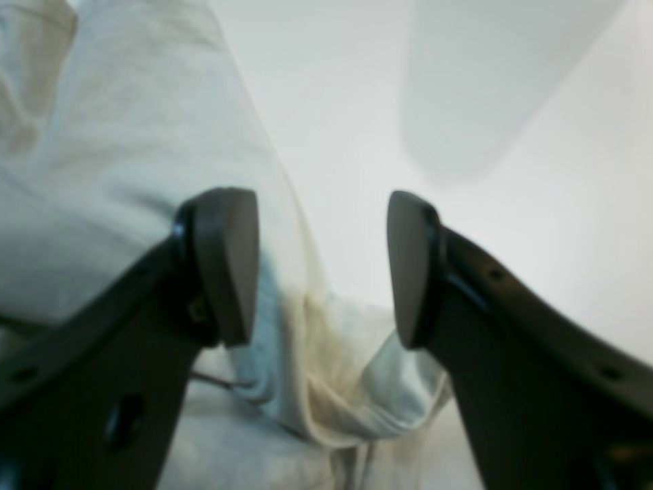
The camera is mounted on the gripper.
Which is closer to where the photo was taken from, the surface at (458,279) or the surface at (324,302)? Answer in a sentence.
The surface at (458,279) is closest.
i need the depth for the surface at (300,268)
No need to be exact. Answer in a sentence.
It's roughly 181 mm from the lens.
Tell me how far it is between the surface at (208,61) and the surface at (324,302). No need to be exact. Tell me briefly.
Approximately 138 mm.
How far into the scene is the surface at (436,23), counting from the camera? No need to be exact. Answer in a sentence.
It's 235 mm away.
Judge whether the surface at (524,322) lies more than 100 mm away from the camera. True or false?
False.
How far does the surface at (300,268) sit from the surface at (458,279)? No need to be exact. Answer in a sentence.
It comes to 109 mm.
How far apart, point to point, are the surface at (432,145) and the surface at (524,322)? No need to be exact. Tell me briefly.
Estimated: 171 mm.
